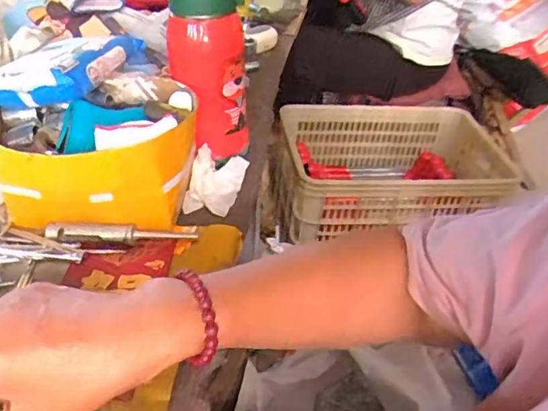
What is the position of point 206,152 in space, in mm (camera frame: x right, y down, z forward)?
(-69, -55, 539)

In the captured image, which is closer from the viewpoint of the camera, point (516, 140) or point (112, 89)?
point (112, 89)

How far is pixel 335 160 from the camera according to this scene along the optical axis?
147.5cm

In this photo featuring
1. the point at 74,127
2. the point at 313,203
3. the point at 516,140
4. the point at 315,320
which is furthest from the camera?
the point at 516,140

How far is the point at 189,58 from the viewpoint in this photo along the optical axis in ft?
1.667

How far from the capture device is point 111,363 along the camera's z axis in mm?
299

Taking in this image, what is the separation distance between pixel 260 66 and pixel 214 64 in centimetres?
29.5

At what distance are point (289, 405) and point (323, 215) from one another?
0.404 m

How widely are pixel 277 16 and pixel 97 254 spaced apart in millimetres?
655

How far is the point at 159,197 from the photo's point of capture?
18.38 inches

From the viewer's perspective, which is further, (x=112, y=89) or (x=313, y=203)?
(x=313, y=203)

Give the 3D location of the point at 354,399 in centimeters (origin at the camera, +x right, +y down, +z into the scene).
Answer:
(15.4, 36.8, 99.5)

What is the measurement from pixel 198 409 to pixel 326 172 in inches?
44.44

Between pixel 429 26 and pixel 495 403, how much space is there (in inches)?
51.24

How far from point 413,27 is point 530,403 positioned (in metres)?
1.269

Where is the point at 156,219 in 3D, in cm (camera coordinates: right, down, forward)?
(-10.8, 1.3, 48.1)

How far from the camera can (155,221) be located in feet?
1.581

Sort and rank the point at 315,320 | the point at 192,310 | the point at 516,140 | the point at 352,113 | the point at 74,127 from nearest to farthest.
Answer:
the point at 192,310
the point at 315,320
the point at 74,127
the point at 352,113
the point at 516,140

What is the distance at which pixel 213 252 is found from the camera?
1.556 ft

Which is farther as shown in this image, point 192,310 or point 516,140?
point 516,140

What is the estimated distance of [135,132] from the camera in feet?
1.524

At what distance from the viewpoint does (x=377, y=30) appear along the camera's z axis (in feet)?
4.903

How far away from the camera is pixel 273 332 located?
1.168 feet
